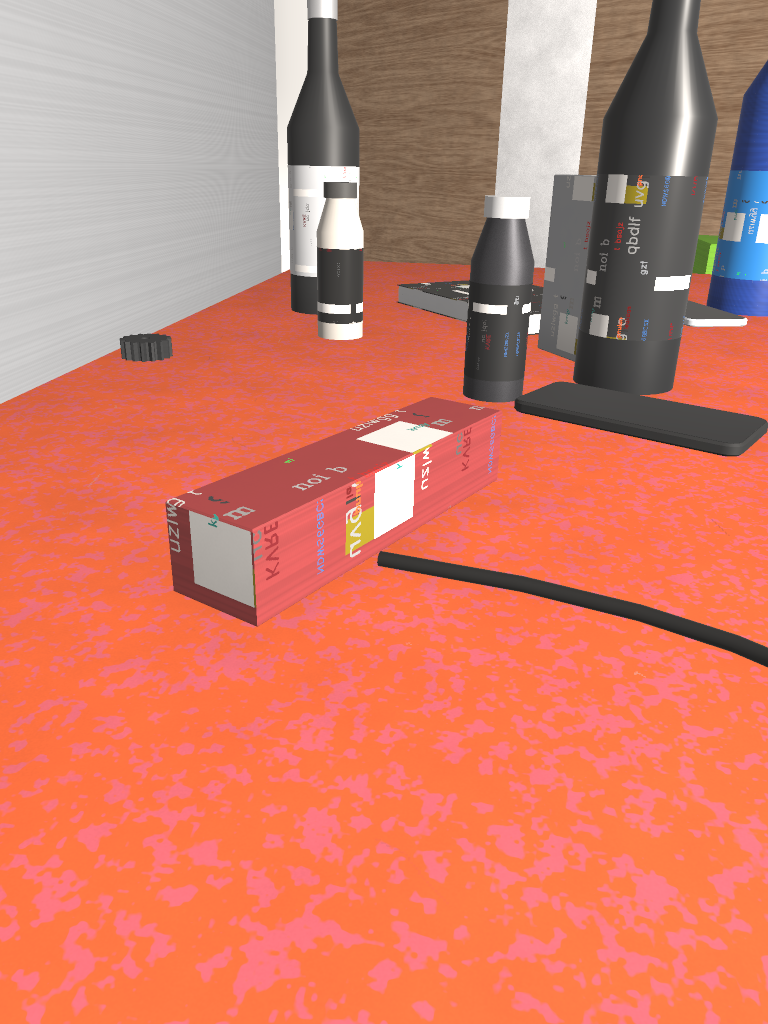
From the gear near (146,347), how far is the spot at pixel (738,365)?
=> 19.8 inches.
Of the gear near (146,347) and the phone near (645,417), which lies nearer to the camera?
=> The phone.
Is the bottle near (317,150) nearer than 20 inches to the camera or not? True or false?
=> False.
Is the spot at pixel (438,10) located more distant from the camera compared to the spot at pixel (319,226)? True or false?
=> True.
